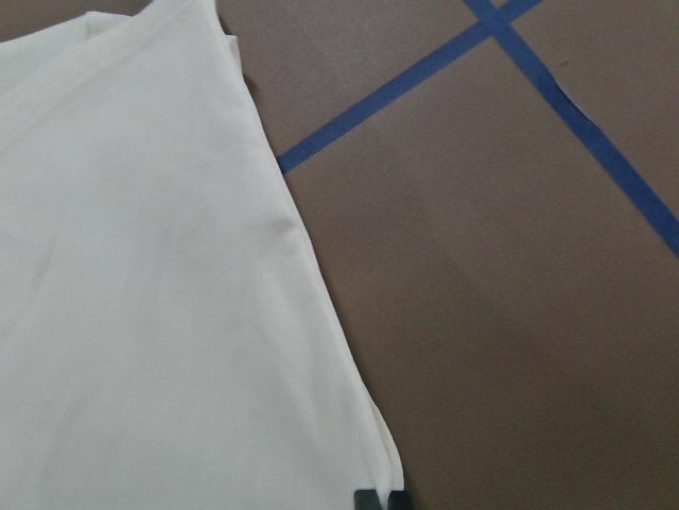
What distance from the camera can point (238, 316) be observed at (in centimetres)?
23.6

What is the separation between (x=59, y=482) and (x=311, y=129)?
0.21 metres

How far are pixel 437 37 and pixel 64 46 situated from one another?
218 mm

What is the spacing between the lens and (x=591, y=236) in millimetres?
213

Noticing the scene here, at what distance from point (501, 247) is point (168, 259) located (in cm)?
16.2

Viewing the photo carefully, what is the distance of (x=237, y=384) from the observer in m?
0.23

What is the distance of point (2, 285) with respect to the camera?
0.27 meters

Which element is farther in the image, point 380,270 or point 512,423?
point 380,270

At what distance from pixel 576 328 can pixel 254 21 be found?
22.4 cm

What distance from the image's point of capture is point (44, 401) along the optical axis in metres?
0.25

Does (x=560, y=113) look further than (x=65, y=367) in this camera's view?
No

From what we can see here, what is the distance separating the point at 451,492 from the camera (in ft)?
0.67

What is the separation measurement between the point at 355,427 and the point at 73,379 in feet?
0.48

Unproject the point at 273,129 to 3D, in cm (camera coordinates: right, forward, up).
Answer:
(-3.5, 25.3, 6.4)

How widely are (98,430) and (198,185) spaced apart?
131 millimetres

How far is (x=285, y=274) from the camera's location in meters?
0.23

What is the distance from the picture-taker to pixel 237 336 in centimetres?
23.4

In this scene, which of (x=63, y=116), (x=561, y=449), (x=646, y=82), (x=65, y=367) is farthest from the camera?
(x=63, y=116)

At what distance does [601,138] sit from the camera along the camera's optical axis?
0.22 metres

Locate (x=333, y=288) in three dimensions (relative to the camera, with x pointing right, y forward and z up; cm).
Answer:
(-0.3, 23.0, -1.6)

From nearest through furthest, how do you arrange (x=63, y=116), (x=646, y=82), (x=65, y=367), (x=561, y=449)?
1. (x=561, y=449)
2. (x=646, y=82)
3. (x=65, y=367)
4. (x=63, y=116)

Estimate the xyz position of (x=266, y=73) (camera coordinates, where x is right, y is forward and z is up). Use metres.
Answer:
(-0.039, 0.260, 0.095)

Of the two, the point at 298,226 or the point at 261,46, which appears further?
the point at 261,46
